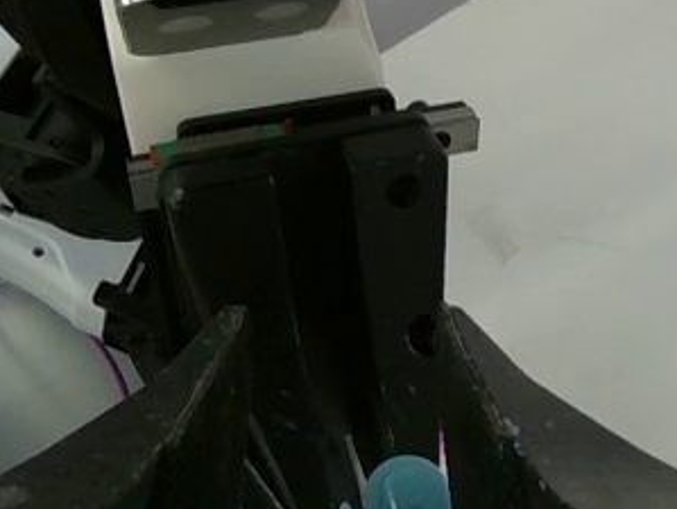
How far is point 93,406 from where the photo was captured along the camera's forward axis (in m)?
0.634

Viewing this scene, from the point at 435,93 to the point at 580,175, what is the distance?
0.149 meters

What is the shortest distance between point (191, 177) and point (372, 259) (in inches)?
1.61

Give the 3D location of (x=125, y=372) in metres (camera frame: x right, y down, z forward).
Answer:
(-0.151, 0.083, 0.636)

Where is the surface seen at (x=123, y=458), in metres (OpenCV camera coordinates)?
(-0.021, 0.020, 0.087)

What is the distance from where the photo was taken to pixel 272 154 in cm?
18.4

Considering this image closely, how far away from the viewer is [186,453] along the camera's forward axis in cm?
9.2

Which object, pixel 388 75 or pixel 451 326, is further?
pixel 388 75

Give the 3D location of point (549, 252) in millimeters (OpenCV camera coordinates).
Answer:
(123, -2, 518)

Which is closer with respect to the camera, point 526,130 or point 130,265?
point 130,265

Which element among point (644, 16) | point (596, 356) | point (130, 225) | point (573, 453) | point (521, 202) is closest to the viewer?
point (573, 453)

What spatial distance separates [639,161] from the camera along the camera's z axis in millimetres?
520

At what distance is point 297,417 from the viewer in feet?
0.618

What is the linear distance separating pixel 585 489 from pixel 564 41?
574 mm

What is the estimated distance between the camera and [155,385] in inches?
4.34

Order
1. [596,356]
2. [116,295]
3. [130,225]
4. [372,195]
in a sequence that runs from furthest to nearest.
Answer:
[596,356] > [116,295] > [130,225] > [372,195]

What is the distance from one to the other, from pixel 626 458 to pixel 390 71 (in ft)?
2.035

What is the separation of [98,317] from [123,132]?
0.166m

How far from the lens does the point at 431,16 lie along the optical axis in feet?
2.492

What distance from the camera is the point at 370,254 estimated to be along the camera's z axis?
0.609ft

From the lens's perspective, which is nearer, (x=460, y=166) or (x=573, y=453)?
(x=573, y=453)

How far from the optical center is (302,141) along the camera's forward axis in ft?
0.605

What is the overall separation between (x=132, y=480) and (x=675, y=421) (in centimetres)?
39.5
